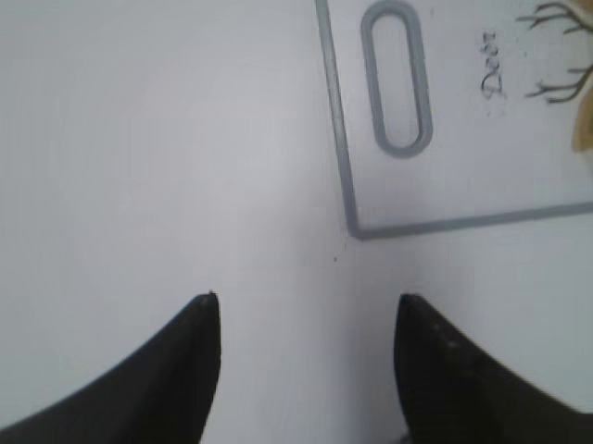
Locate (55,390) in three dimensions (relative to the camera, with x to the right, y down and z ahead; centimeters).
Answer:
(-18.3, 13.7, 34.6)

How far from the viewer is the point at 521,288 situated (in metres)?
0.330

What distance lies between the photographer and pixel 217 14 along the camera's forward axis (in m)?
0.318

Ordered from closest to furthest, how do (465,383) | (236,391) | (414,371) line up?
(465,383) < (414,371) < (236,391)

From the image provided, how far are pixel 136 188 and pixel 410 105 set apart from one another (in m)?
0.204

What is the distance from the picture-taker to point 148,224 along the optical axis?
0.332 metres

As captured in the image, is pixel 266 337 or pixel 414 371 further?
pixel 266 337

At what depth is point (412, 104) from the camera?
12.47 inches

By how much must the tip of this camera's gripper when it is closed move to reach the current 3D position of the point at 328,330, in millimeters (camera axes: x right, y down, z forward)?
(20, 58, 216)

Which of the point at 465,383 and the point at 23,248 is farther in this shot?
the point at 23,248

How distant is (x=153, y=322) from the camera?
33.9 cm

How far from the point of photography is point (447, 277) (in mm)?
330

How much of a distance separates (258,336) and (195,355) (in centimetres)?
25.0

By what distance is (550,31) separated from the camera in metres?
0.308

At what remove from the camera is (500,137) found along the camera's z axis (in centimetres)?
31.5

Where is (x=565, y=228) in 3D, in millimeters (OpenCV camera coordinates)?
(189, 14, 325)

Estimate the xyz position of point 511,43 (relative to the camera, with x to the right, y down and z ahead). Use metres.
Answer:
(0.144, -0.111, 0.309)

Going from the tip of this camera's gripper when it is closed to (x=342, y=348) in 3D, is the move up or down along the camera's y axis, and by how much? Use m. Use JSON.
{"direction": "down", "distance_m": 0.071}

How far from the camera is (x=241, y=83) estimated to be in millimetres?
322

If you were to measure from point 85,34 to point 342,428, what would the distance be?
1.117 ft

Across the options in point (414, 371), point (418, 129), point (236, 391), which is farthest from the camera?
point (236, 391)

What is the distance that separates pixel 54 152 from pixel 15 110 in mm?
40

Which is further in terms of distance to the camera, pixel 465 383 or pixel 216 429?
pixel 216 429

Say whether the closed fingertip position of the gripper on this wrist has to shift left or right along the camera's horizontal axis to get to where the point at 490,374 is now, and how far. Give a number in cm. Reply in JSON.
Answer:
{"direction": "right", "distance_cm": 3.1}

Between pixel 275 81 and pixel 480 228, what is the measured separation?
0.179 meters

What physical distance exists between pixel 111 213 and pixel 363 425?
24.4 centimetres

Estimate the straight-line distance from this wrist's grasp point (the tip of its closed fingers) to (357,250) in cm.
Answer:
21.4
